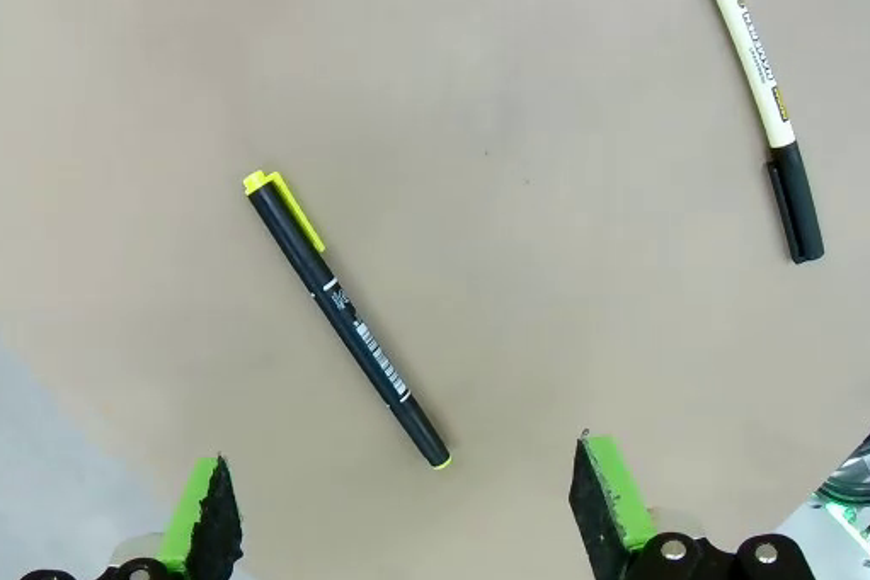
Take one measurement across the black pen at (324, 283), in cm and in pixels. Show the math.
Physical span ≈ 13.3 cm
Opposite edges: (256, 173), (440, 469)
Span in the image = √((440 - 256)² + (469 - 173)²) = 349 px
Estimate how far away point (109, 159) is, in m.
0.218
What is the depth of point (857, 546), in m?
0.335
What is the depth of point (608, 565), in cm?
10.6
